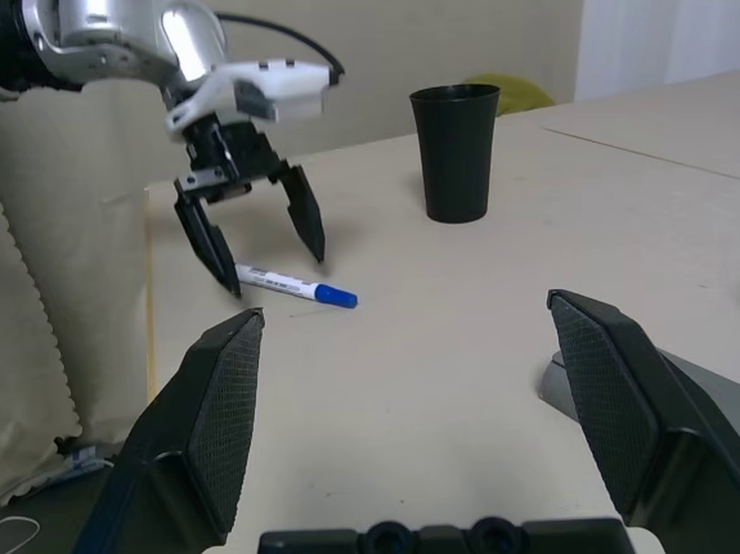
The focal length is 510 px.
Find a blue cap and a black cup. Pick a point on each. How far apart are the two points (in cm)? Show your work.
Blue cap: at (326, 293), depth ~ 40.0 cm
Black cup: at (454, 113), depth ~ 45.9 cm
Offset in the image plane ~ 19.8 cm
Depth offset = 45.9 - 40.0 = 5.9 cm
Straight-line distance = sqrt(offset in the image plane**2 + depth offset**2) = sqrt(19.8**2 + 5.9**2) = 20.7 cm
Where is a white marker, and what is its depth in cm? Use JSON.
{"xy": [274, 280], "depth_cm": 43.0}
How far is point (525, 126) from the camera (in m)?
0.835
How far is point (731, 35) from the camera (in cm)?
112.4
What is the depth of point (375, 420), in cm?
29.0
